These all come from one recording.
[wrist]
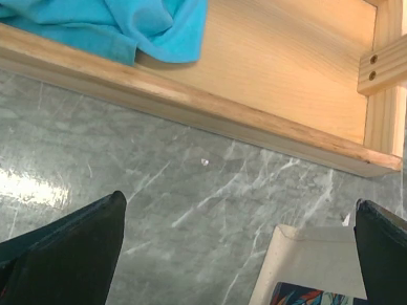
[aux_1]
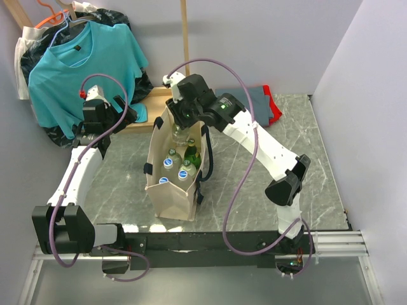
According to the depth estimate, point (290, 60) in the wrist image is 438 mm from the camera.
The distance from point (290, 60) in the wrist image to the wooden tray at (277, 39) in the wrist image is 26 mm.
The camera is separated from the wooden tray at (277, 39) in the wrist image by 435 mm.
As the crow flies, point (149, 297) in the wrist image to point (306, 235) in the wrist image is 152 mm.
